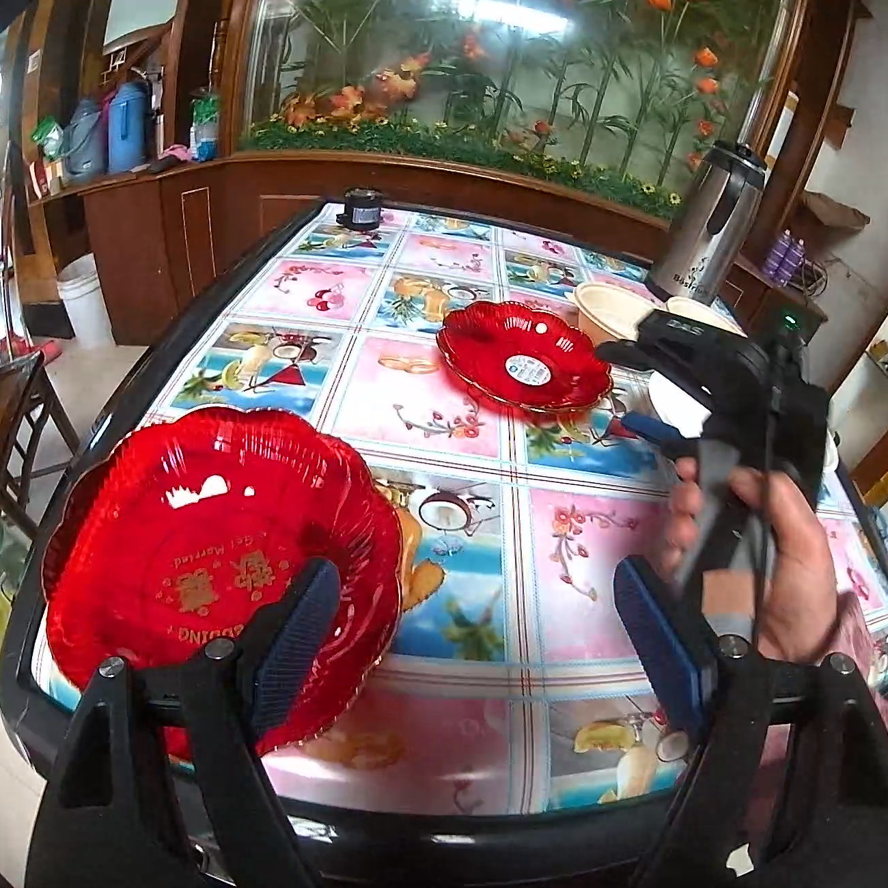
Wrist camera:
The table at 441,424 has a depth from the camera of 31.8 cm.
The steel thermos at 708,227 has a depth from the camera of 48.5 cm.
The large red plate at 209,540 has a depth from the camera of 20.9 cm.
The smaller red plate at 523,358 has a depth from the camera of 39.8 cm.
